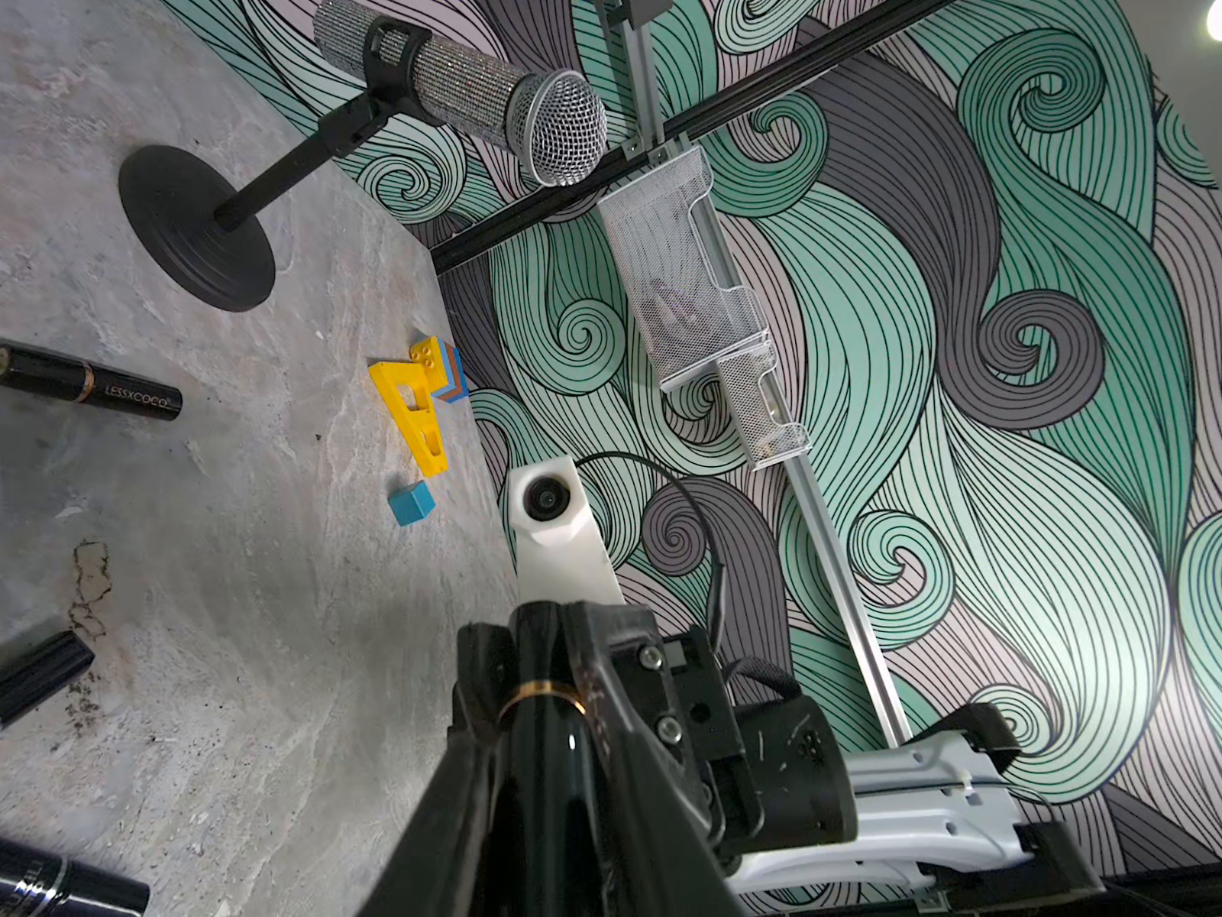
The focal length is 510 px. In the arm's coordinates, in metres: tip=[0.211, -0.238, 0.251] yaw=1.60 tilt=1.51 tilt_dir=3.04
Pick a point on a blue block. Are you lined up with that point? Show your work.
Blue block: at (413, 501)
Going straight down, the gripper lands at: (549, 758)
Error right in the picture ≈ 0.136 m, ignoring height (the point only appears left of the landing spot because of the viewpoint)
Error up in the picture ≈ 0.342 m
Picture right, in the arm's axes = (cos(yaw), sin(yaw)) = (cos(1.60), sin(1.60)) = (-0.029, 1.000)
Picture up, in the arm's axes = (-sin(yaw), cos(yaw)) = (-1.000, -0.029)
Move = error right * picture right + error up * picture up = 0.136 * (-0.029, 1.000) + 0.342 * (-1.000, -0.029) = (-0.346, 0.126) m
Goal = tip + move = (0.211, -0.238) + (-0.346, 0.126) = (-0.135, -0.112) m
Length of the move = sqrt((-0.346)^2 + 0.126^2) = 0.368 m
Lined up (within 0.02 m)? 0.368 >= 0.02, so no
